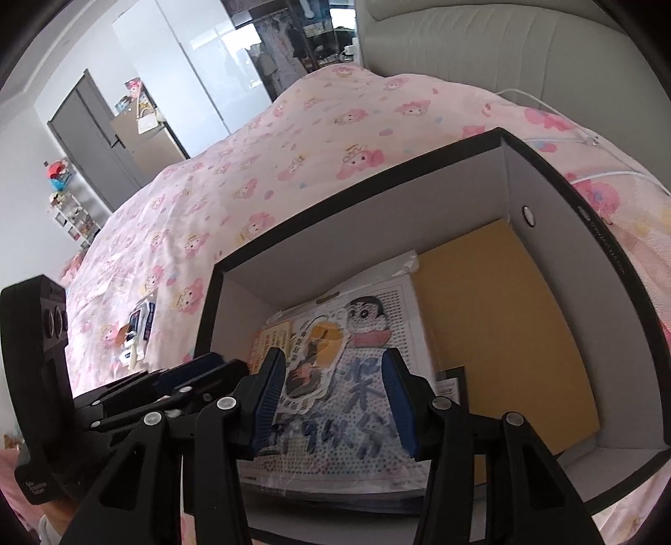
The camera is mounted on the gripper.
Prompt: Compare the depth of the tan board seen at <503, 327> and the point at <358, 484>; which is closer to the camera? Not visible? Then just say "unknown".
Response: The point at <358, 484>.

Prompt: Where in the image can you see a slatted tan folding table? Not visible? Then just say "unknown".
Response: unknown

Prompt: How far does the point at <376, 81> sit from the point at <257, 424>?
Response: 0.928 m.

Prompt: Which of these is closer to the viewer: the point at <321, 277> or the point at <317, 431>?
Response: The point at <317, 431>.

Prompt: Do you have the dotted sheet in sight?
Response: Yep.

